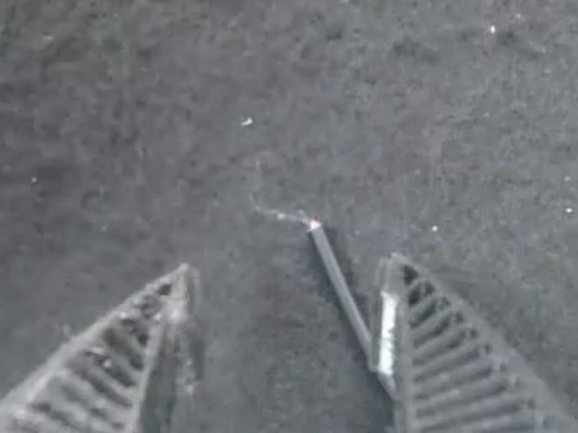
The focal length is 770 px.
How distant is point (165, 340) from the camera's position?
0.113 m

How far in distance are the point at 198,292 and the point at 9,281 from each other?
0.035 m

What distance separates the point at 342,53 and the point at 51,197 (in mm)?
61

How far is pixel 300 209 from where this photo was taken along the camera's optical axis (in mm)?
145

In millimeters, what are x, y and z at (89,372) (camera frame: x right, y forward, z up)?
(-26, 103, -21)

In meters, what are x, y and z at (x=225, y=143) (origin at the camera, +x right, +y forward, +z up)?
(-0.012, 0.144, 0.014)

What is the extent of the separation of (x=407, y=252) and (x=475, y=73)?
0.122 ft

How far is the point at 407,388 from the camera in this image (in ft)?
0.341

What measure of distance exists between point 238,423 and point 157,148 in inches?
2.08

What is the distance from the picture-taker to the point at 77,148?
0.466 ft

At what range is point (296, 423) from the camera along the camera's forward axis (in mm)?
143

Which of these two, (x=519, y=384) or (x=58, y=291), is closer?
(x=519, y=384)

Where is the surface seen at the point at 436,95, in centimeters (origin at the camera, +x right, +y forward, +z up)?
(2.8, 14.9, 2.3)

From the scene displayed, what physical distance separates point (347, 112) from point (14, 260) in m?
0.068

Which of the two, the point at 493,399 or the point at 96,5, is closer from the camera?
the point at 493,399

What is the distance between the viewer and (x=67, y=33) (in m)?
0.143

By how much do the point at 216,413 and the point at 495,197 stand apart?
6.6 cm

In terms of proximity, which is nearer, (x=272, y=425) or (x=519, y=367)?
(x=519, y=367)

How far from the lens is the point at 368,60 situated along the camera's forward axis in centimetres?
14.8

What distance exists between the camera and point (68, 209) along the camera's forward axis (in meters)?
0.141

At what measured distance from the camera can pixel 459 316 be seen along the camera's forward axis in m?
0.117
